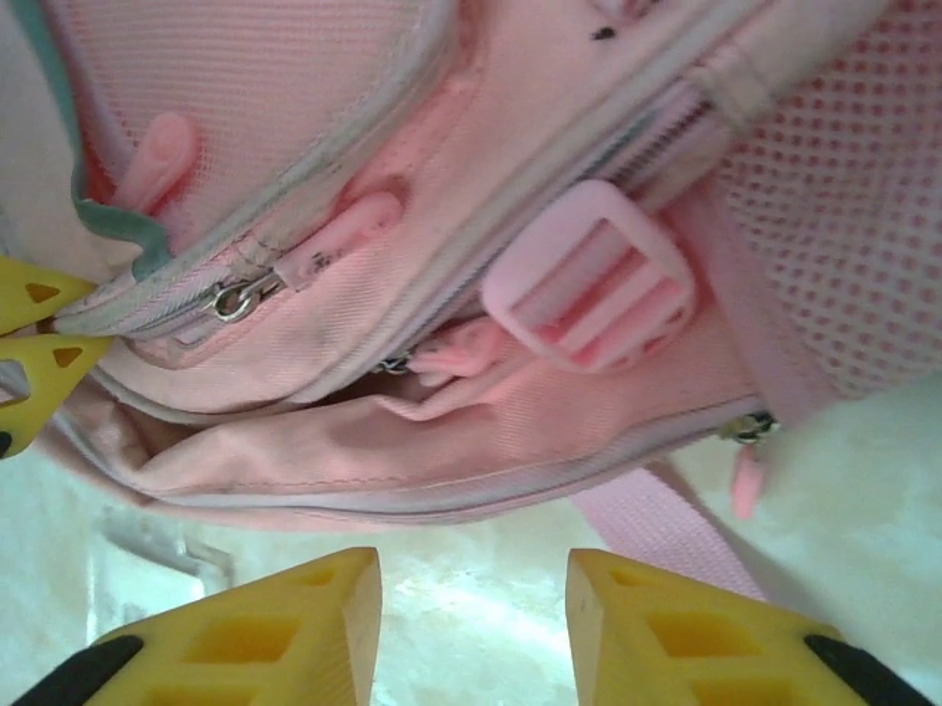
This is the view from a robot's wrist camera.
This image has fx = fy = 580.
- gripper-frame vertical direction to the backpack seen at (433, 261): up
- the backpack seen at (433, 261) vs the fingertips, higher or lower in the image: higher
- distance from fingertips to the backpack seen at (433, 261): 6.0 cm
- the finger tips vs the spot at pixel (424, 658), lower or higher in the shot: higher
